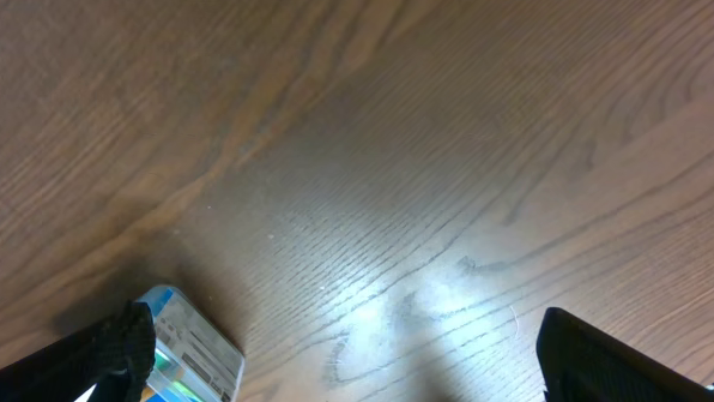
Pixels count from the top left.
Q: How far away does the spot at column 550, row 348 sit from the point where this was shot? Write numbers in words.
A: nine centimetres
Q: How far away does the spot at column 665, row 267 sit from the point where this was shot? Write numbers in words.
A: thirty-five centimetres
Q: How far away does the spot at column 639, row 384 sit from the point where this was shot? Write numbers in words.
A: seven centimetres
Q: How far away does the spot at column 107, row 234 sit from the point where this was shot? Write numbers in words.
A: thirty-two centimetres
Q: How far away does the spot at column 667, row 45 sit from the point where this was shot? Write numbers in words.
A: twenty-nine centimetres
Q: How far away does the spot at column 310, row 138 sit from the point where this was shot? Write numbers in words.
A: thirty centimetres
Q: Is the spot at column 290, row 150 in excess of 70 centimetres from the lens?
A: nope
